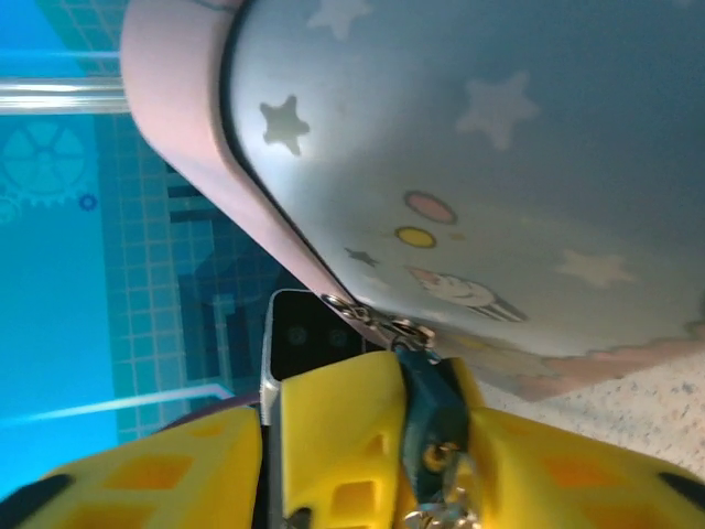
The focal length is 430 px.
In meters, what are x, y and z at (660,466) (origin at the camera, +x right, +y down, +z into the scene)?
(0.046, 0.030, 0.065)

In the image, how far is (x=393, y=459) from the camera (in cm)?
9.3

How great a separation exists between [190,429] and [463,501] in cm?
5.8

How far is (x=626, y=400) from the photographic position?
20.8cm

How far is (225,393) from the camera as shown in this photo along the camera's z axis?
707mm

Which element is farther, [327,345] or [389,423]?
[327,345]

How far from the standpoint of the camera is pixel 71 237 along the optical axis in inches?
26.87

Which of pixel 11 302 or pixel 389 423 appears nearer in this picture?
pixel 389 423

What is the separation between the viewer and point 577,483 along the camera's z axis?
0.066m

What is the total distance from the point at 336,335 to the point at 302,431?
0.295 ft

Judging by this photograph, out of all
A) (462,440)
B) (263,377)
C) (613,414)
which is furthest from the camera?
(613,414)

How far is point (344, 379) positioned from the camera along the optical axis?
0.336 feet

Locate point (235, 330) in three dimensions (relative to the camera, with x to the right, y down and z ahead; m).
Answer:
(-0.199, 0.102, 0.722)

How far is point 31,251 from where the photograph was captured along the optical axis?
66.7cm

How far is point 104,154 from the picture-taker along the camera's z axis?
0.707 meters

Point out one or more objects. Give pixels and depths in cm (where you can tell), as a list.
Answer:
- tiny dark padlock (432,419): 8.3 cm
- key (440,514)

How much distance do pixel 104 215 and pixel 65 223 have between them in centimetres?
5.8

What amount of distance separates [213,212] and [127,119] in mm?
210
